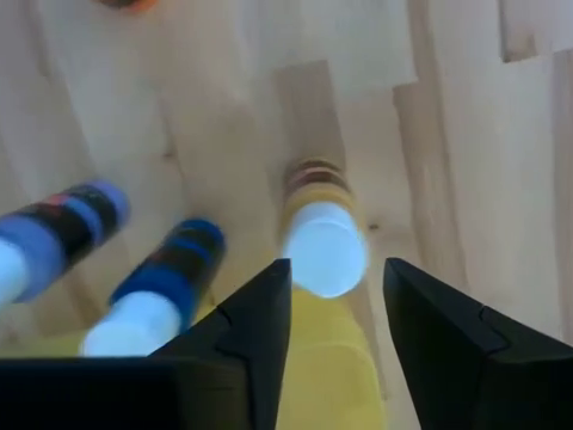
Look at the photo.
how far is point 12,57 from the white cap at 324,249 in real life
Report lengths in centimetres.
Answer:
19.4 cm
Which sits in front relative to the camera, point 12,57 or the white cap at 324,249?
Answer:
the white cap at 324,249
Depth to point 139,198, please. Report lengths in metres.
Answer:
0.223 m
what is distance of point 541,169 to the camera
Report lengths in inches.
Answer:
8.0 in
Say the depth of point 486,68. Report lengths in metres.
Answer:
0.190 m
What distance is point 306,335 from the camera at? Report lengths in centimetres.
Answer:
17.9 cm
